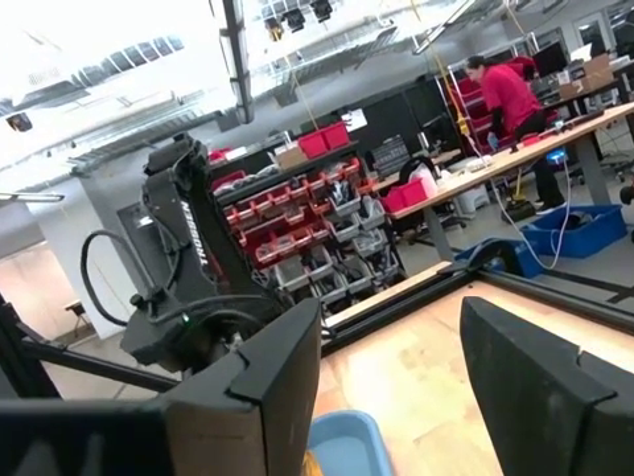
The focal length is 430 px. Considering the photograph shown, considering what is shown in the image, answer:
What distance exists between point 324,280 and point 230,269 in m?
1.779

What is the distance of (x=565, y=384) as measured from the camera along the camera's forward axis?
0.061m

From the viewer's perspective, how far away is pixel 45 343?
2.208 feet

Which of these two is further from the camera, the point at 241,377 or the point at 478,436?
the point at 478,436

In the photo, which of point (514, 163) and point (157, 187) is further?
point (514, 163)

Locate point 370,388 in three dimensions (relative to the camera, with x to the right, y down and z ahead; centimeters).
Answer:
(7.2, 19.9, 56.2)

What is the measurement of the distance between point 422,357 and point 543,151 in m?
2.303

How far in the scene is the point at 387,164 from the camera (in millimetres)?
4062

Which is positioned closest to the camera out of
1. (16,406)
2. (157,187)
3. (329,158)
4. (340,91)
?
(16,406)

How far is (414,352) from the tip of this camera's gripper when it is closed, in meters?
0.529

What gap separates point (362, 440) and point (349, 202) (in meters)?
1.881

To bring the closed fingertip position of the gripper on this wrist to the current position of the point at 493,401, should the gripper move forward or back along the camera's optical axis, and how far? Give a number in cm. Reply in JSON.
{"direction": "back", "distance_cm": 2.4}

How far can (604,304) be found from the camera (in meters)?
0.469

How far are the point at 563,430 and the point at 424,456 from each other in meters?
0.389

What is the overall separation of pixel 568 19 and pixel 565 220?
10.276ft

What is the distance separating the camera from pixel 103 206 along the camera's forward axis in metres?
5.000

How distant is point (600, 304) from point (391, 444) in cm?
29.2

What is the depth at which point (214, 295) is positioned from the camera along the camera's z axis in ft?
1.735

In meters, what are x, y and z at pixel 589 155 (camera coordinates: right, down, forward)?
(1.937, -0.588, 2.881)

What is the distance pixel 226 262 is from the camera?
2.047 ft

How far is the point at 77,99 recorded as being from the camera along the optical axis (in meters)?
4.012

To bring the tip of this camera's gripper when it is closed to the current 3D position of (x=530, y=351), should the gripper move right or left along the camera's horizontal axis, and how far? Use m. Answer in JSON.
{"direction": "right", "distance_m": 0.019}

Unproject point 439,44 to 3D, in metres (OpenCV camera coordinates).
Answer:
(1.392, -2.201, 4.751)

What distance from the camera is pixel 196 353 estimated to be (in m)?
0.457

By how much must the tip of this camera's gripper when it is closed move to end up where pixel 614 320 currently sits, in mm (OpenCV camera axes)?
(310, 72, 336)

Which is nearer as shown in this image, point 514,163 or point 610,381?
point 610,381

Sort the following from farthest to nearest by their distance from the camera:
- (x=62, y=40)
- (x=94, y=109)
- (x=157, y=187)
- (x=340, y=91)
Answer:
(x=340, y=91) → (x=94, y=109) → (x=62, y=40) → (x=157, y=187)
